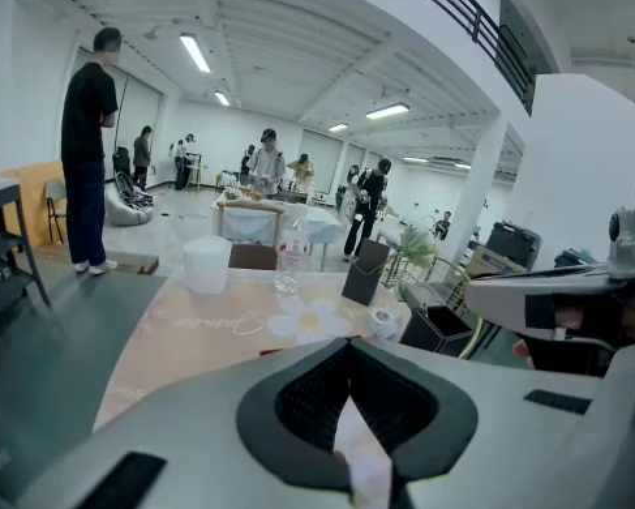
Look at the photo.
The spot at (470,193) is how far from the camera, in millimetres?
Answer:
1904
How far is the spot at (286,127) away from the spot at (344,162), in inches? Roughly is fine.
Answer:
73
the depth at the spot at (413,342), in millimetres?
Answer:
316
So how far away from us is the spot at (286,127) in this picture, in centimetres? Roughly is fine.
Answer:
472
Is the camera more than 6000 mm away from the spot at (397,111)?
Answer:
No
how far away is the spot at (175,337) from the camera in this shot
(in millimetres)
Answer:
303
